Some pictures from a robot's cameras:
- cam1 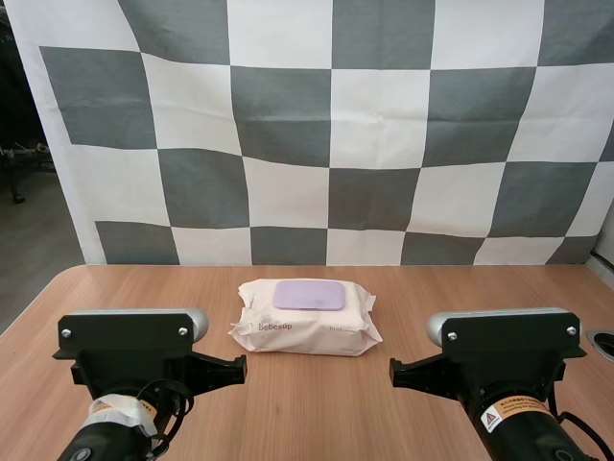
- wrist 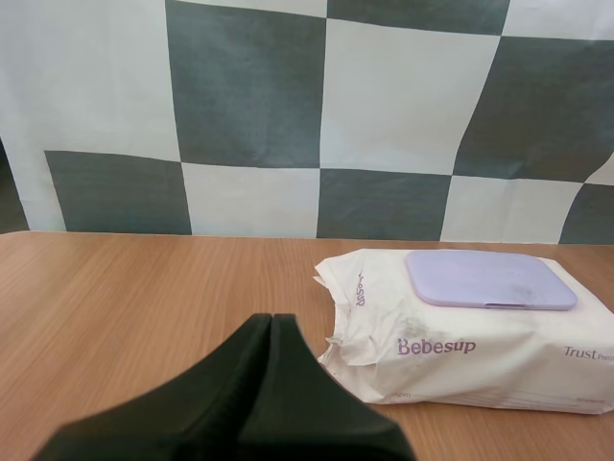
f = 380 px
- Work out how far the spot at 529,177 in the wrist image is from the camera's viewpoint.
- Approximately 42.4 cm.
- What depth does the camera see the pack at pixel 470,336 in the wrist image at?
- 23.4 cm or so.
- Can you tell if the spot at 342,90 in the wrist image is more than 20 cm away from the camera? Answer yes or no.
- Yes
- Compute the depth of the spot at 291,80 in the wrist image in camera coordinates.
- Roughly 37.9 cm from the viewpoint.
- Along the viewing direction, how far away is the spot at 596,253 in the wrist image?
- Depth: 45.8 cm.
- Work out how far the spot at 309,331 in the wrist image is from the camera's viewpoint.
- 32.0 cm from the camera.
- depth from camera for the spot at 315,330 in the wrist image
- 32.2 cm from the camera.
